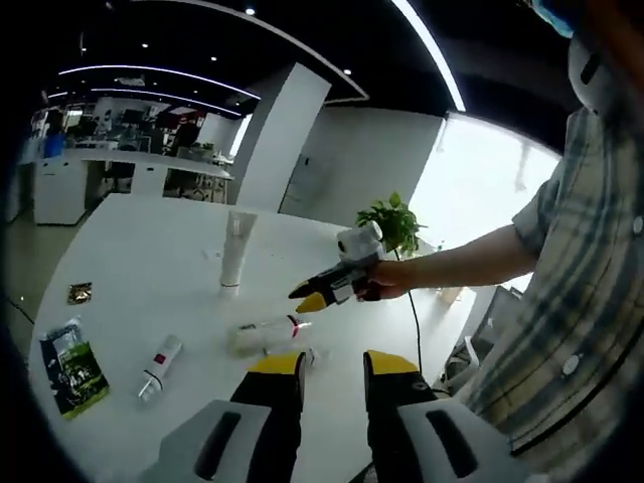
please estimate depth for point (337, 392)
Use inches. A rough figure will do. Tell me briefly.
From the viewpoint of this photo, point (337, 392) is 12 inches away.

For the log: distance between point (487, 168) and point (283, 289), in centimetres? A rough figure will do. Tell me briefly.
Taking depth into account, point (487, 168) and point (283, 289) are 258 centimetres apart.

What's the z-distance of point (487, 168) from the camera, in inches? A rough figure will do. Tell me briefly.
From the lens, point (487, 168) is about 72 inches away.

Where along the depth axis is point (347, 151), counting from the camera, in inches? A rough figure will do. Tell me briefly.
Looking through the camera, point (347, 151) is about 118 inches away.

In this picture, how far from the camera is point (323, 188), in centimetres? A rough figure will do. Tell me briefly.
Along the camera's viewing axis, point (323, 188) is 326 centimetres out.

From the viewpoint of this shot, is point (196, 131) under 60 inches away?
no

